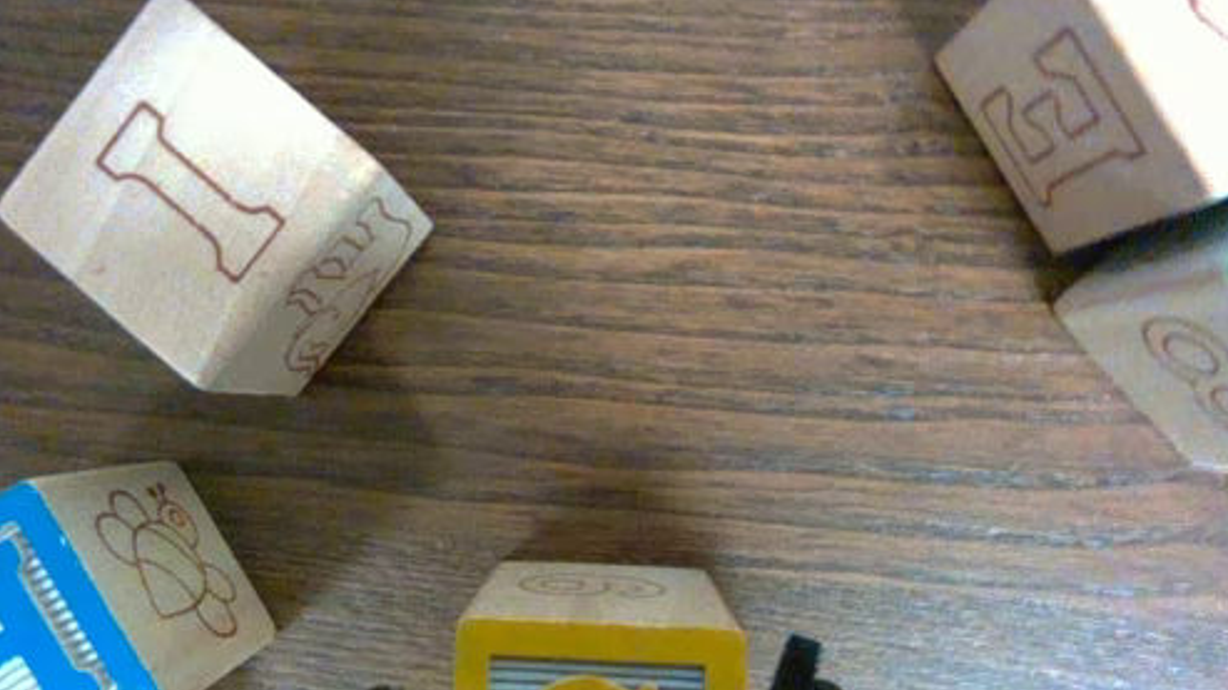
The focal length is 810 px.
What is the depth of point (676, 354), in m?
0.11
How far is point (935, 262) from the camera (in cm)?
11.1
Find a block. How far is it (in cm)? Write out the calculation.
Location: (198, 200)
Edges: (120, 321), (304, 101)
Size in the image = sqrt((304 - 120)^2 + (321 - 101)^2) = 287 px
True size ≈ 3.1 cm
Depth = focal length * true size / size in the image = 810 * 3.1 / 287 = 8.7 cm
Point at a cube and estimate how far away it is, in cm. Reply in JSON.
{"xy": [70, 611], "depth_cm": 8.7}
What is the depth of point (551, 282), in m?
0.12
